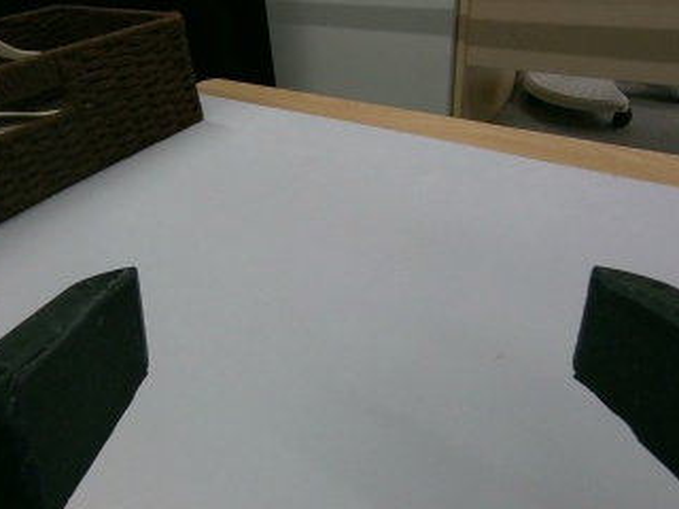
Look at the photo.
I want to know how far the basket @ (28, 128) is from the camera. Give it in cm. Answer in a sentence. It's roughly 39.5 centimeters from the lens.
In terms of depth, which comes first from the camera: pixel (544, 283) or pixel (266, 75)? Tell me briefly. Going with pixel (544, 283).
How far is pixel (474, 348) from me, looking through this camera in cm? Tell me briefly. Depth: 26.0 centimeters.
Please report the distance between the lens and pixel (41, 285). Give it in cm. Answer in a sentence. Its depth is about 33.3 centimeters.
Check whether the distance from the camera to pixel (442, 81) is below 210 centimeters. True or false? true
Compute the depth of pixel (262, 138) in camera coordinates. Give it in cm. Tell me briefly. Maybe 49.5 centimeters.
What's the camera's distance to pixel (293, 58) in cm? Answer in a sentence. It's 173.2 centimeters away.
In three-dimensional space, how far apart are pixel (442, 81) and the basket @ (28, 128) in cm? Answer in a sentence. My estimate is 133.7 centimeters.
